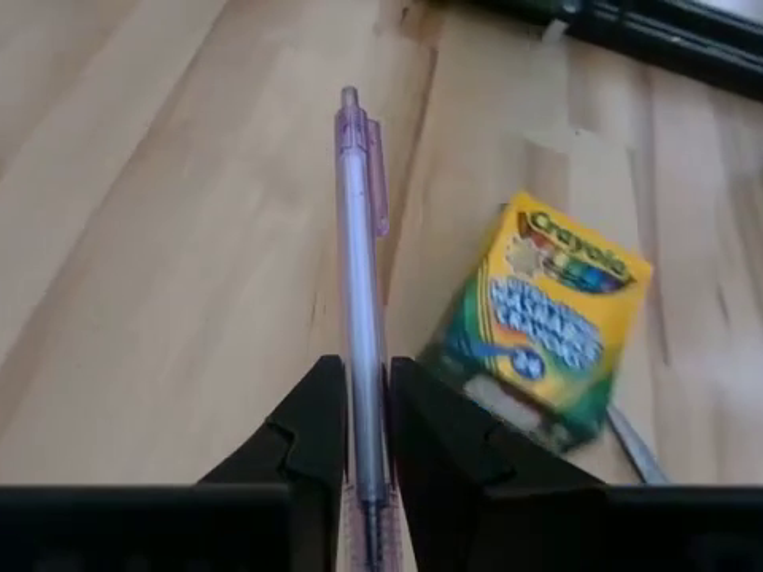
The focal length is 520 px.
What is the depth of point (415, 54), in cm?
33.3
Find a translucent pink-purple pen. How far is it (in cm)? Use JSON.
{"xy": [356, 302], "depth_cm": 12.0}
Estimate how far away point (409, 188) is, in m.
0.276
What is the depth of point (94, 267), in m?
0.219
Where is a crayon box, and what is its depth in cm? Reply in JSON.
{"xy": [541, 324], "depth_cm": 21.8}
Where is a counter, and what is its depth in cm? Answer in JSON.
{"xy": [58, 239], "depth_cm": 22.2}
